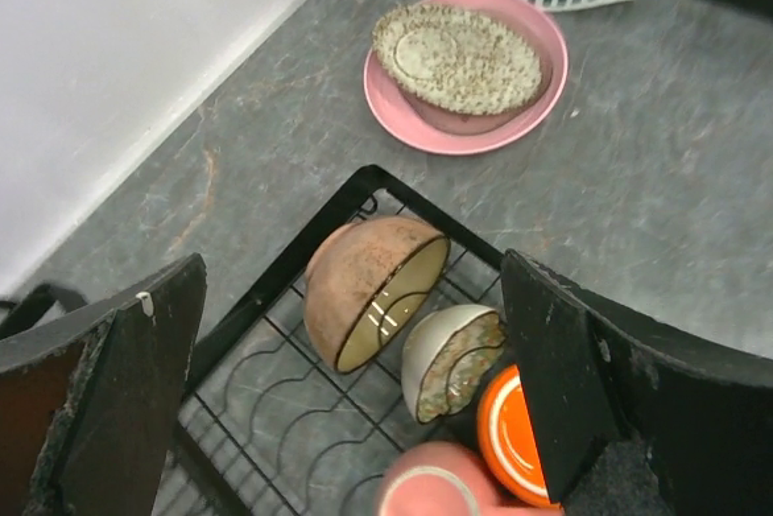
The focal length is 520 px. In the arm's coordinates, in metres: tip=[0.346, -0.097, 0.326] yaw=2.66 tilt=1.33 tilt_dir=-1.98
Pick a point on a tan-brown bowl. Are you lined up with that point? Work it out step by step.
Tan-brown bowl: at (372, 272)
Going straight down, the gripper lands at: (462, 372)
Error right in the image ~ -0.042 m
Error up in the image ~ 0.054 m
Image right, in the arm's axes = (cos(yaw), sin(yaw)) = (cos(2.66), sin(2.66)) = (-0.886, 0.463)
Image up, in the arm's axes = (-sin(yaw), cos(yaw)) = (-0.463, -0.886)
Move = error right * image right + error up * image up = -0.042 * (-0.886, 0.463) + 0.054 * (-0.463, -0.886) = (0.012, -0.067) m
Goal = tip + move = (0.346, -0.097) + (0.012, -0.067) = (0.358, -0.164) m
Length of the move = sqrt(0.012**2 + (-0.067)**2) = 0.068 m
Lined up (within 0.02 m)? 0.068 >= 0.02, so no
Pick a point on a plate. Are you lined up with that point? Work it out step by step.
Plate: at (393, 112)
Going straight down, the gripper lands at: (462, 372)
Error right in the image ~ -0.047 m
Error up in the image ~ 0.253 m
Image right, in the arm's axes = (cos(yaw), sin(yaw)) = (cos(2.66), sin(2.66)) = (-0.886, 0.463)
Image up, in the arm's axes = (-sin(yaw), cos(yaw)) = (-0.463, -0.886)
Move = error right * image right + error up * image up = -0.047 * (-0.886, 0.463) + 0.253 * (-0.463, -0.886) = (-0.075, -0.246) m
Goal = tip + move = (0.346, -0.097) + (-0.075, -0.246) = (0.271, -0.343) m
Length of the move = sqrt((-0.075)**2 + (-0.246)**2) = 0.257 m
Lined up (within 0.02 m)? 0.257 >= 0.02, so no
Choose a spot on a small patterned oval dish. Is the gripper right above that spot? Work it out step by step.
Small patterned oval dish: at (466, 66)
Going straight down, the gripper lands at: (462, 372)
Error right in the image ~ 0.027 m
Error up in the image ~ 0.295 m
Image right, in the arm's axes = (cos(yaw), sin(yaw)) = (cos(2.66), sin(2.66)) = (-0.886, 0.463)
Image up, in the arm's axes = (-sin(yaw), cos(yaw)) = (-0.463, -0.886)
Move = error right * image right + error up * image up = 0.027 * (-0.886, 0.463) + 0.295 * (-0.463, -0.886) = (-0.161, -0.249) m
Goal = tip + move = (0.346, -0.097) + (-0.161, -0.249) = (0.185, -0.346) m
Length of the move = sqrt((-0.161)**2 + (-0.249)**2) = 0.297 m
Lined up (within 0.02 m)? 0.297 >= 0.02, so no
